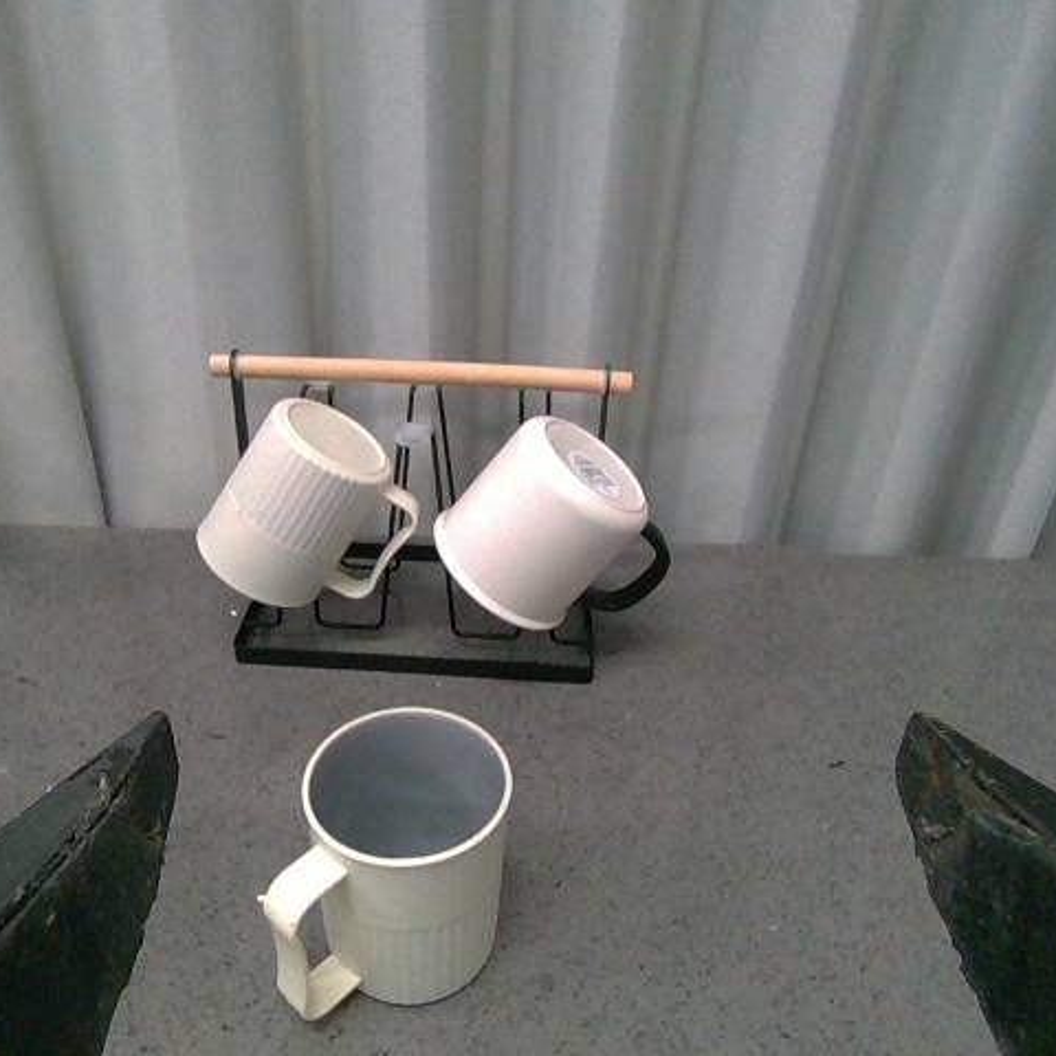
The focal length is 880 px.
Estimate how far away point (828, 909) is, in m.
0.403
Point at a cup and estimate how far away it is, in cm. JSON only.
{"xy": [405, 790], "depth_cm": 40.6}
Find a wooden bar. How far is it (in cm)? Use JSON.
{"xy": [298, 368], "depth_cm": 52.1}
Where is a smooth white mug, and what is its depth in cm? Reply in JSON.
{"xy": [311, 474], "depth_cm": 46.1}
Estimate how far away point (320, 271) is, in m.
0.619
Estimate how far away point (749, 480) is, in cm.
67.2
